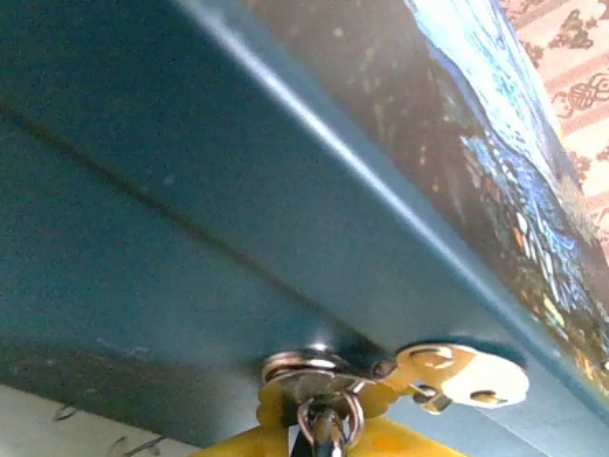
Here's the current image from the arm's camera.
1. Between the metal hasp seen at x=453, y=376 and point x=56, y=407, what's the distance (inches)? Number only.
2.5
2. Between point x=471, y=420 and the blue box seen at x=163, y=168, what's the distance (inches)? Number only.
3.4
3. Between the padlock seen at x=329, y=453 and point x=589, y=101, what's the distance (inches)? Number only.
24.4
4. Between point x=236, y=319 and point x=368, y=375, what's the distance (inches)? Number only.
0.8
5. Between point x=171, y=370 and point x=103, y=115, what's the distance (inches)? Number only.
1.8
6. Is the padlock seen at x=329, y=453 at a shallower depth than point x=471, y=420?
yes
